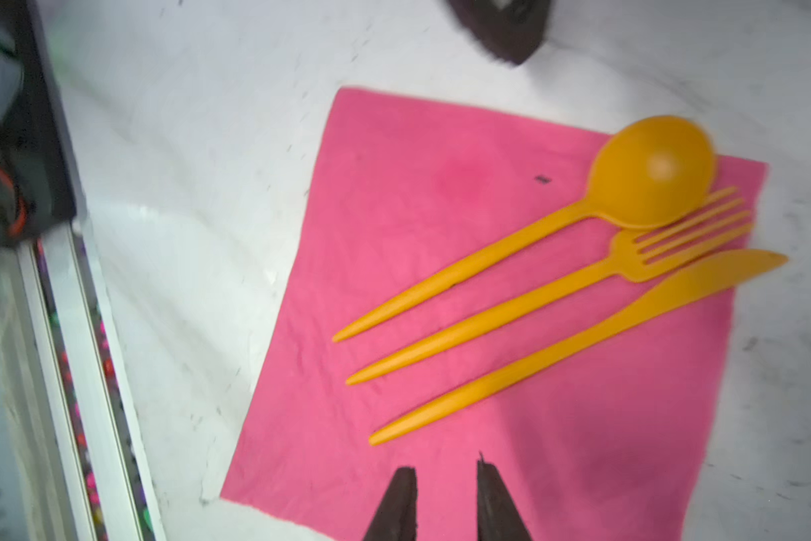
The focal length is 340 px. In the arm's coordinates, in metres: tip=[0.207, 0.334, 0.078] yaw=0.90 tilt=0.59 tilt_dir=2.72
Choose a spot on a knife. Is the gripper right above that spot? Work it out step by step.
Knife: pixel (694, 285)
Where the gripper would land: (458, 422)
Gap right in the picture ≈ 0.100 m
Gap up in the picture ≈ 0.056 m
Picture right, in the arm's axes = (cos(yaw), sin(yaw)) = (cos(0.90), sin(0.90)) = (0.622, 0.783)
Picture up, in the arm's axes = (-sin(yaw), cos(yaw)) = (-0.783, 0.622)
Move = gap right · picture right + gap up · picture up = 0.100 · (0.622, 0.783) + 0.056 · (-0.783, 0.622) = (0.018, 0.113) m
Goal = tip + move = (0.207, 0.334) + (0.018, 0.113) = (0.225, 0.447) m
Distance to move = √(0.018² + 0.113²) = 0.114 m
Lined up (within 0.02 m)? 0.114 ≥ 0.02, so no
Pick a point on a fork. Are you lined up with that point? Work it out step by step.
Fork: pixel (626, 254)
Where the gripper would land: (458, 422)
Gap right in the picture ≈ 0.074 m
Gap up in the picture ≈ 0.069 m
Picture right, in the arm's axes = (cos(yaw), sin(yaw)) = (cos(0.90), sin(0.90)) = (0.622, 0.783)
Picture up, in the arm's axes = (-sin(yaw), cos(yaw)) = (-0.783, 0.622)
Move = gap right · picture right + gap up · picture up = 0.074 · (0.622, 0.783) + 0.069 · (-0.783, 0.622) = (-0.008, 0.101) m
Goal = tip + move = (0.207, 0.334) + (-0.008, 0.101) = (0.199, 0.435) m
Distance to move = √((-0.008)² + 0.101²) = 0.101 m
Lined up (within 0.02 m)? 0.101 ≥ 0.02, so no
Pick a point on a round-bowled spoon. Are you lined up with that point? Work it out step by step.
Round-bowled spoon: pixel (646, 171)
Where the gripper would land: (458, 422)
Gap right in the picture ≈ 0.080 m
Gap up in the picture ≈ 0.099 m
Picture right, in the arm's axes = (cos(yaw), sin(yaw)) = (cos(0.90), sin(0.90)) = (0.622, 0.783)
Picture up, in the arm's axes = (-sin(yaw), cos(yaw)) = (-0.783, 0.622)
Move = gap right · picture right + gap up · picture up = 0.080 · (0.622, 0.783) + 0.099 · (-0.783, 0.622) = (-0.028, 0.124) m
Goal = tip + move = (0.207, 0.334) + (-0.028, 0.124) = (0.179, 0.458) m
Distance to move = √((-0.028)² + 0.124²) = 0.127 m
Lined up (within 0.02 m)? 0.127 ≥ 0.02, so no
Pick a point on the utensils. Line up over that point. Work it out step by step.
Utensils: pixel (485, 324)
Where the gripper would land: (458, 422)
Gap right in the picture ≈ 0.013 m
Gap up in the picture ≈ 0.041 m
Picture right, in the arm's axes = (cos(yaw), sin(yaw)) = (cos(0.90), sin(0.90)) = (0.622, 0.783)
Picture up, in the arm's axes = (-sin(yaw), cos(yaw)) = (-0.783, 0.622)
Move = gap right · picture right + gap up · picture up = 0.013 · (0.622, 0.783) + 0.041 · (-0.783, 0.622) = (-0.024, 0.036) m
Goal = tip + move = (0.207, 0.334) + (-0.024, 0.036) = (0.183, 0.370) m
Distance to move = √((-0.024)² + 0.036²) = 0.043 m
Already lined up (within 0.02 m)? 0.043 ≥ 0.02, so no
